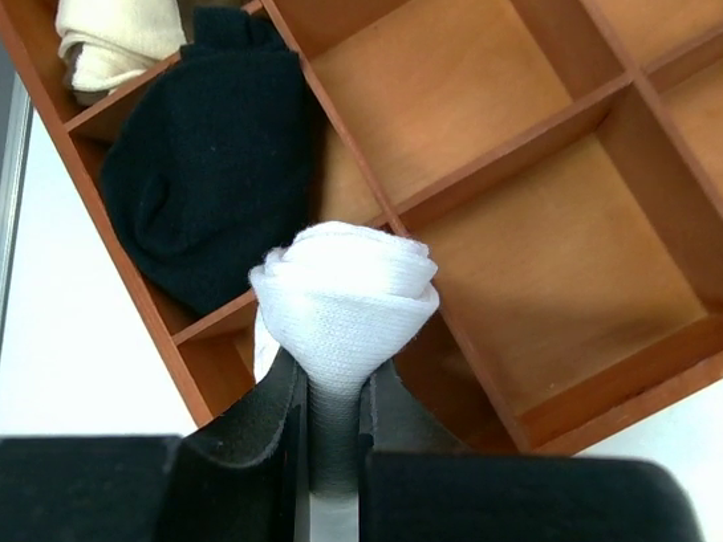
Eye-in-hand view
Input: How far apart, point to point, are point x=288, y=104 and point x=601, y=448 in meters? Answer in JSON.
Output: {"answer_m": 0.171}
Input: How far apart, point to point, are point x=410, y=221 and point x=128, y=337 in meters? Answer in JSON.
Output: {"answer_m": 0.138}
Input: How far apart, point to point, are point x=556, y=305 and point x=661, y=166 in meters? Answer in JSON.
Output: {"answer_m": 0.060}
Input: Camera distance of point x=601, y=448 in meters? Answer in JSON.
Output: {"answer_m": 0.195}
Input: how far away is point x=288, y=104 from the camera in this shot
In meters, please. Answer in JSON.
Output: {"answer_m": 0.172}
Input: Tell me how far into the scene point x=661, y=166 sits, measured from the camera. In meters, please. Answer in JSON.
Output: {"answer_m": 0.167}
